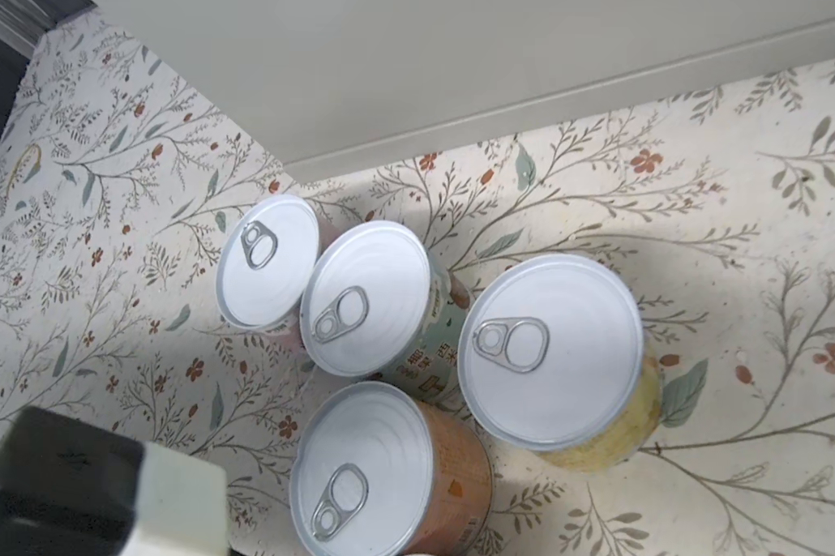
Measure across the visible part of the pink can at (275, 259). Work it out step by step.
Real span ≈ 7.5 cm
Edge pixels: (253, 331), (295, 195)
Apparent span = √((295 − 253)² + (331 − 195)²) = 142 px
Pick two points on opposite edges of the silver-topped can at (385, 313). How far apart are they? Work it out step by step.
Real span ≈ 6.9 cm
Edge pixels: (369, 376), (408, 228)
Apparent span = √((408 − 369)² + (376 − 228)²) = 153 px
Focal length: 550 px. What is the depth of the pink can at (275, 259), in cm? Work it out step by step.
Distance = focal length × real span ÷ apparent span = 550 × 7.5 ÷ 142 = 29.0 cm
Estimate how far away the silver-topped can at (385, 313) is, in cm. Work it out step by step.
Distance = focal length × real span ÷ apparent span = 550 × 6.9 ÷ 153 = 24.8 cm
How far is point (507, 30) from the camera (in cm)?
26.4
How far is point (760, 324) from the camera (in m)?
0.239
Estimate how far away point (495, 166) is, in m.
0.329
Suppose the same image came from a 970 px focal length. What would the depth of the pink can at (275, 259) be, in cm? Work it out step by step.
Distance = focal length × real span ÷ apparent span = 970 × 7.5 ÷ 142 = 51.2 cm
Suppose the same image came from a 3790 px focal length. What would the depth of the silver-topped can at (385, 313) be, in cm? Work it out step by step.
Distance = focal length × real span ÷ apparent span = 3790 × 6.9 ÷ 153 = 170.9 cm
